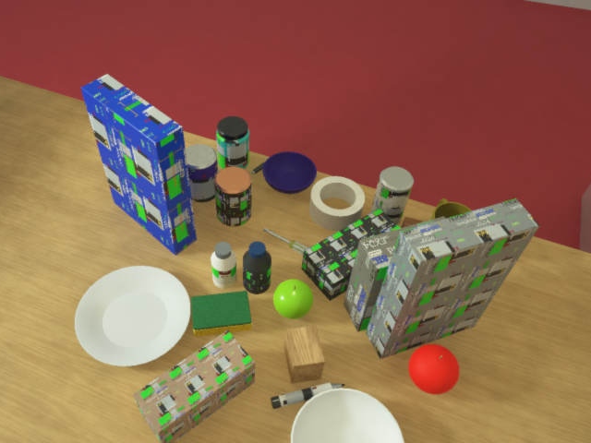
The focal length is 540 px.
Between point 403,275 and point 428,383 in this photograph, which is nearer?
point 403,275

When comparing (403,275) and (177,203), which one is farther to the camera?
(177,203)

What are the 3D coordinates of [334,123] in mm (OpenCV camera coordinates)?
(194, -489, 2719)

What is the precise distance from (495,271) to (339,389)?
0.307m

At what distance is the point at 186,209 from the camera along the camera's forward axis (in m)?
1.015

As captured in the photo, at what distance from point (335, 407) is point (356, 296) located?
0.615ft

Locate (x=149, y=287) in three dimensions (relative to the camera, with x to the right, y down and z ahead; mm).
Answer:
(-277, 125, 1016)

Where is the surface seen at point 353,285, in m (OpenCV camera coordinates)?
(0.100, 0.112, 0.955)

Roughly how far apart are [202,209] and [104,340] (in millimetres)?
348

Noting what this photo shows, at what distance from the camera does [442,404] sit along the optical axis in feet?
3.019

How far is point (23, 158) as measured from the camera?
4.006ft

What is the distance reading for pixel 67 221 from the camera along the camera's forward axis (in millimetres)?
1114

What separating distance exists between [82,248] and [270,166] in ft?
1.432

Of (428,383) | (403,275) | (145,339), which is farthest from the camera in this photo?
(145,339)

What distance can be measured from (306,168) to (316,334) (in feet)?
1.455

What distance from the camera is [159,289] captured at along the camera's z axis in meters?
1.014

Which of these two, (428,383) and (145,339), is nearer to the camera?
(428,383)

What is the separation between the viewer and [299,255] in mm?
1097

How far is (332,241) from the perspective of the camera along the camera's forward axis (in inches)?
41.26

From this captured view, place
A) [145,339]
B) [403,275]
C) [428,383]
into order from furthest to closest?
[145,339] > [428,383] > [403,275]

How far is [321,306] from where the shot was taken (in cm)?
102.4

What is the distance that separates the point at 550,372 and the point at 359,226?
1.373 ft

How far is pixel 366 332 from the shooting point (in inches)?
39.08
